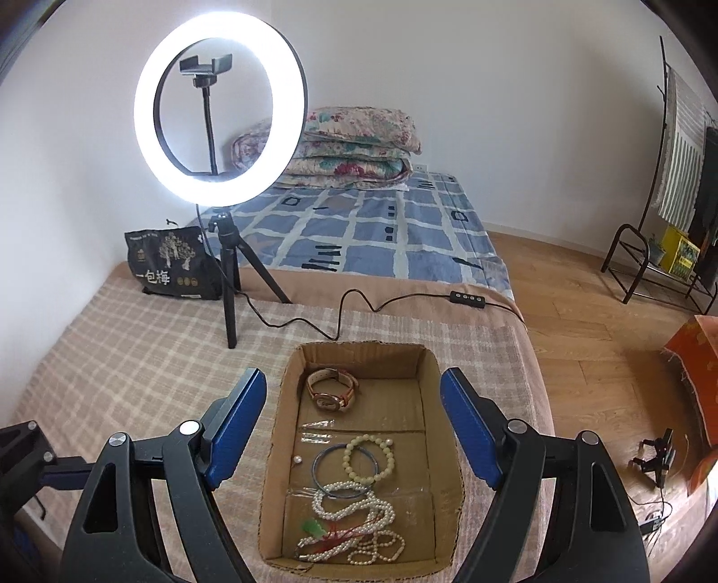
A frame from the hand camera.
<question>Check which of the cardboard box at (442,443) and the spot at pixel (230,235) is farther from the camera.</question>
<answer>spot at pixel (230,235)</answer>
<question>Check which of the folded quilt at (354,143) and the checked blanket at (134,358) is farther from the camera.</question>
<answer>folded quilt</answer>
<question>Check which of the black bag at (172,265) and the green pendant at (316,528) is farther from the camera.</question>
<answer>black bag</answer>
